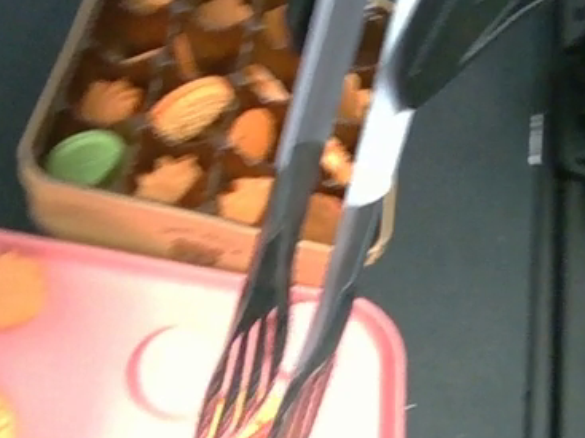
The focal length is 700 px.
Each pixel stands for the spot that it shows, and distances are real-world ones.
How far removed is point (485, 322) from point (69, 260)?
0.756 feet

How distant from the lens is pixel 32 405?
317 millimetres

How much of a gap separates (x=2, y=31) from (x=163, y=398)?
0.249 m

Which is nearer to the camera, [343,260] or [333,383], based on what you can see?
[343,260]

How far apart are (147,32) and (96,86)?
5.2 centimetres

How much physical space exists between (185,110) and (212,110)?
14 mm

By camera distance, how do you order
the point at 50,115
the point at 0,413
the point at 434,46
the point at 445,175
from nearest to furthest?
the point at 434,46 → the point at 0,413 → the point at 50,115 → the point at 445,175

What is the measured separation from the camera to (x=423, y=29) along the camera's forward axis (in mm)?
130

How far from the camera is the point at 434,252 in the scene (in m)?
0.410

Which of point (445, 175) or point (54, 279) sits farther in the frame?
point (445, 175)

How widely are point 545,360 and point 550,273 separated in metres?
0.057

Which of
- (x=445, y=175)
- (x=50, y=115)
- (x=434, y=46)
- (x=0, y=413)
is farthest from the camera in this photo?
(x=445, y=175)

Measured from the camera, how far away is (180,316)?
0.354 metres

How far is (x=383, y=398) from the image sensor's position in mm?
356

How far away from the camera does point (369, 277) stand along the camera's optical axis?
0.392 meters

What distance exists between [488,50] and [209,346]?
30.5 cm

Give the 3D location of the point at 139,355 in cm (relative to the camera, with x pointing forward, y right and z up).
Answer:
(33.9, -7.6, -6.8)

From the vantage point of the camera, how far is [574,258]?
0.431m

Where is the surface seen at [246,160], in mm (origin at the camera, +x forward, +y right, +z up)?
(355, -24, 30)

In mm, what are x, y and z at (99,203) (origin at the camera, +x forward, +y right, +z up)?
(325, -91, 7)

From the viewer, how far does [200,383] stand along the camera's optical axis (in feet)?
1.113

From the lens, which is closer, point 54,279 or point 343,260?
point 343,260

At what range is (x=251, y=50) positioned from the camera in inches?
15.79
